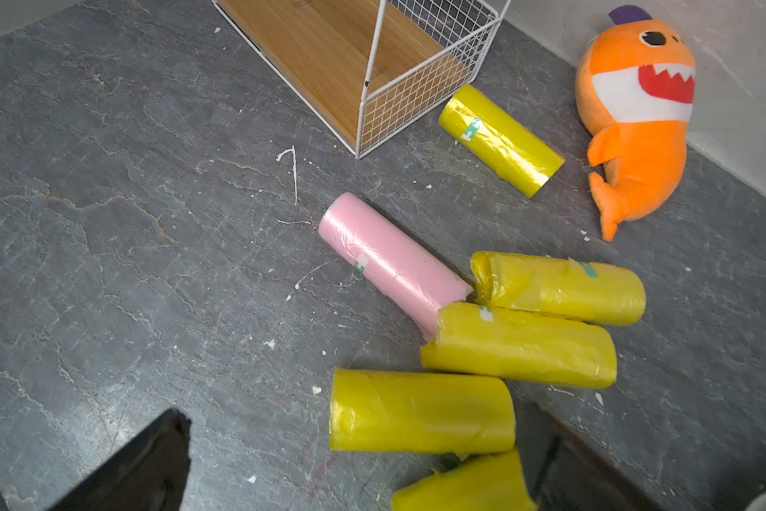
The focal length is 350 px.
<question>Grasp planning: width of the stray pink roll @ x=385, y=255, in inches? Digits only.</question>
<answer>2.0</answer>
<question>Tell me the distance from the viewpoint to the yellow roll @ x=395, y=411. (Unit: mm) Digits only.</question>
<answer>240</answer>
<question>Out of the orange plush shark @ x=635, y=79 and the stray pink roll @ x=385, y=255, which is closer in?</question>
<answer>stray pink roll</answer>
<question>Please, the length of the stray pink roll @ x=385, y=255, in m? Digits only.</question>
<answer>0.123</answer>
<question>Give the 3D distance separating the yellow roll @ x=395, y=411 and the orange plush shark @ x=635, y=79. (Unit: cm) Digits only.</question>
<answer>37.8</answer>
